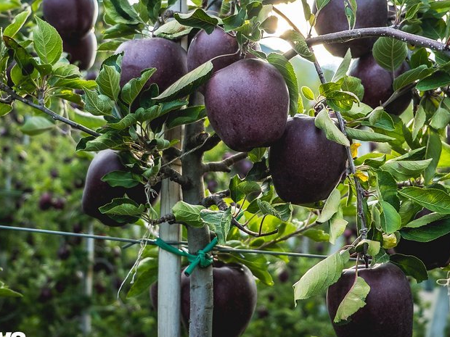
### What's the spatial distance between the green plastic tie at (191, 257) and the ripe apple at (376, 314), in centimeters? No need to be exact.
approximately 21 cm

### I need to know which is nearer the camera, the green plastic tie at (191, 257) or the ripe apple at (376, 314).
the ripe apple

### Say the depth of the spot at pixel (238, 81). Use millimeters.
approximately 626 mm

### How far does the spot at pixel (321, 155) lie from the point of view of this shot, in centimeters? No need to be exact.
approximately 65 cm

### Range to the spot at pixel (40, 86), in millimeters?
approximately 746 mm

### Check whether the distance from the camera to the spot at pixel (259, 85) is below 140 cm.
yes

